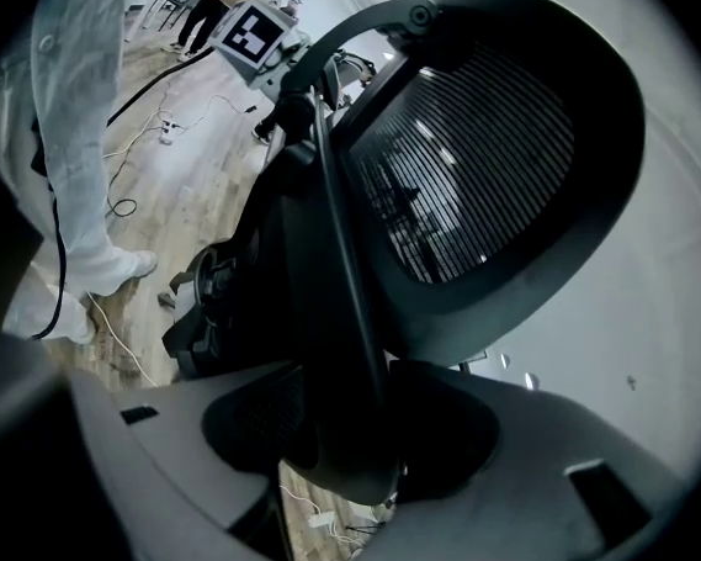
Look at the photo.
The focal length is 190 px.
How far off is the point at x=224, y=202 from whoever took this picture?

1074 millimetres

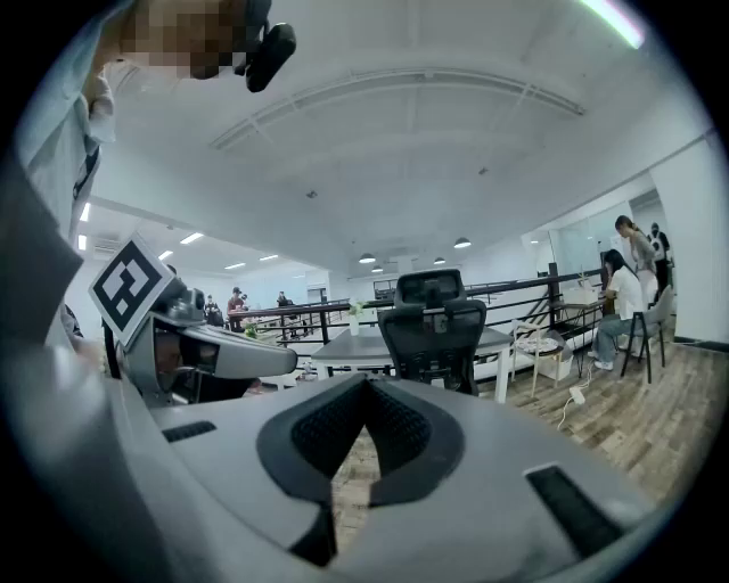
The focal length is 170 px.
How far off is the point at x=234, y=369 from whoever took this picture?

101 millimetres

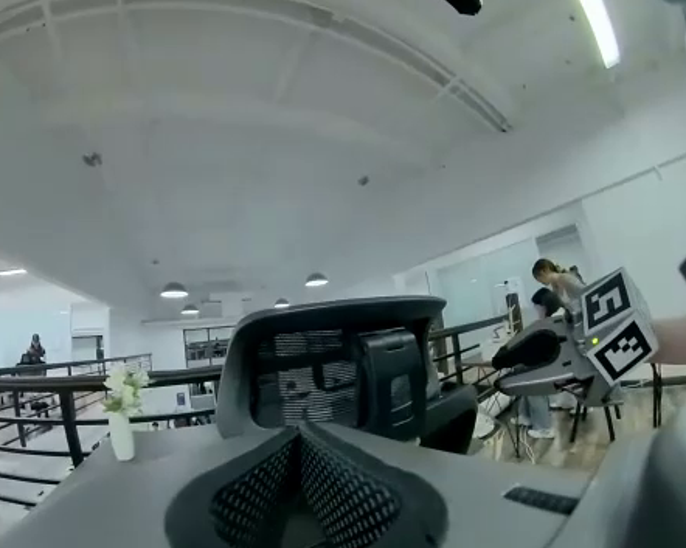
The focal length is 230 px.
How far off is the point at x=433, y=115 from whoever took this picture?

2576 millimetres

